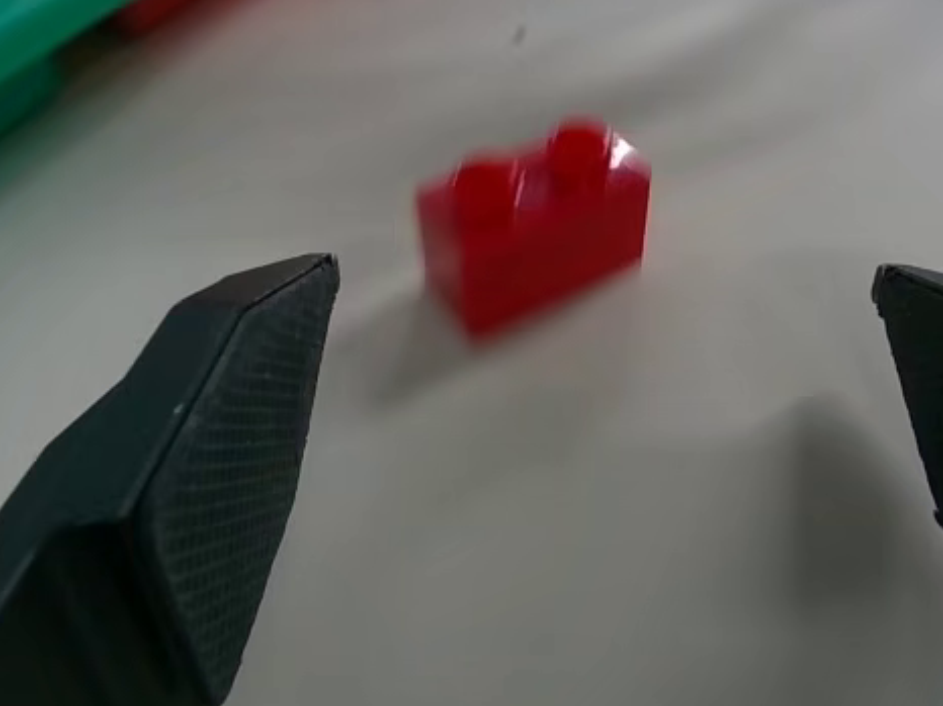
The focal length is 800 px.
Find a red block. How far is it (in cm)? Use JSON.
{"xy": [525, 225], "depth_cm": 11.1}
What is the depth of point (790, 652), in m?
0.084
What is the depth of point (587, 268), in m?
0.125
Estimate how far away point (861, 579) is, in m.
0.090
